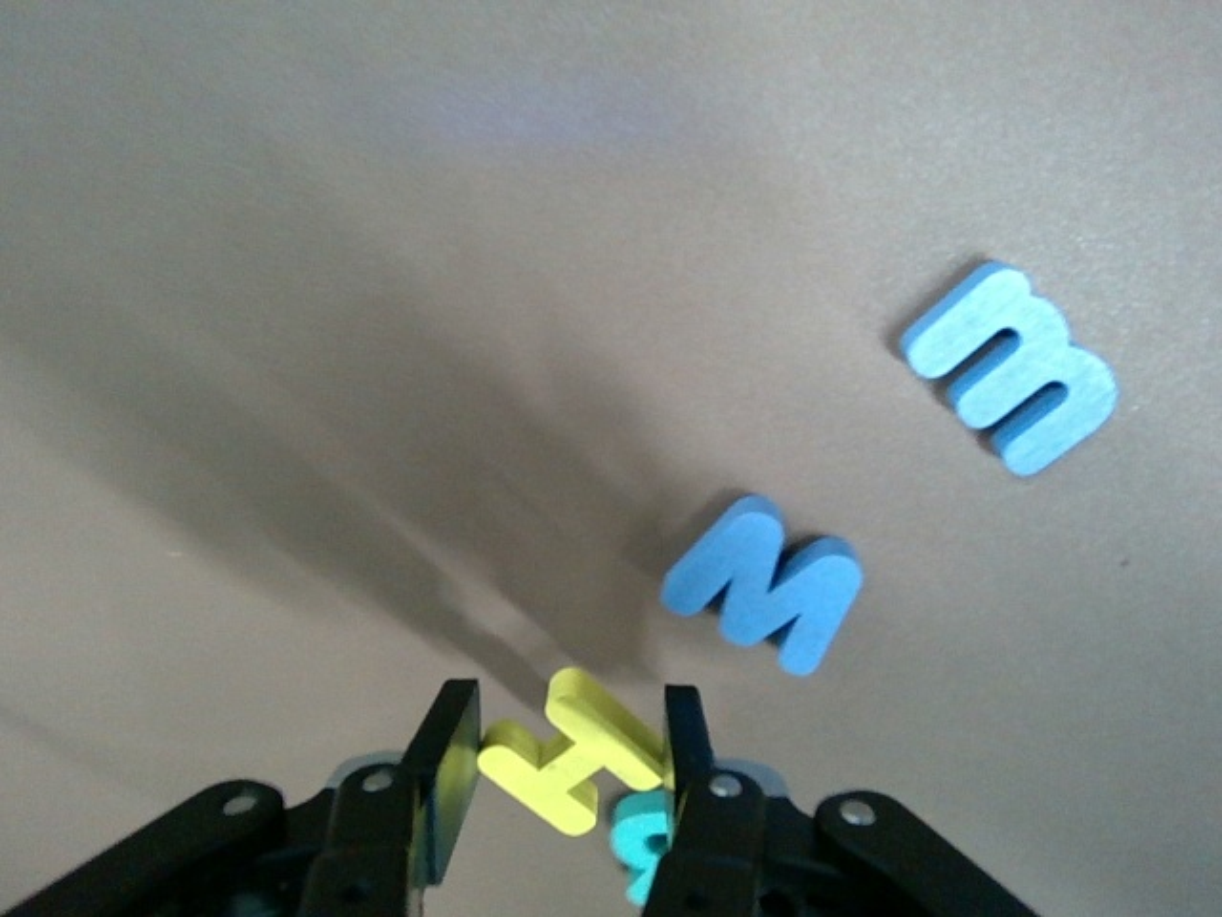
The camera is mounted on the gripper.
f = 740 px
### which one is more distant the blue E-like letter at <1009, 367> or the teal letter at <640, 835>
The teal letter.

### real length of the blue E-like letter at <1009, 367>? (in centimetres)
Approximately 3.8 cm.

